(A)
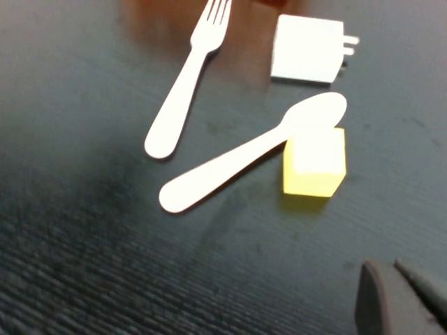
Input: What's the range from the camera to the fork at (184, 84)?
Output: The camera is 34.1 cm from the fork at (184, 84).
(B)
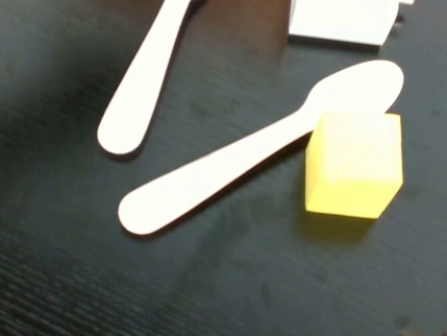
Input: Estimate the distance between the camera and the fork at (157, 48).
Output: It's roughly 34.0 cm from the lens.
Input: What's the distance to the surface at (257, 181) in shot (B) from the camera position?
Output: Estimated at 30.9 cm.
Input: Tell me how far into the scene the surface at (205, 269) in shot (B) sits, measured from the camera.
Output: About 28.4 cm.
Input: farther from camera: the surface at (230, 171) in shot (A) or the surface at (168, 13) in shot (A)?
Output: Looks like the surface at (168, 13) in shot (A).
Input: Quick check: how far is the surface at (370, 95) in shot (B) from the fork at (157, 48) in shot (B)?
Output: My estimate is 11.5 cm.
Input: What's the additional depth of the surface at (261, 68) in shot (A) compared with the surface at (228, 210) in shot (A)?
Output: By about 6.2 cm.
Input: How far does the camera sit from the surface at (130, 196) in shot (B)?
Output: Roughly 29.2 cm from the viewpoint.
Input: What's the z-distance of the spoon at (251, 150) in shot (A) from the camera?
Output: Close to 31.0 cm.
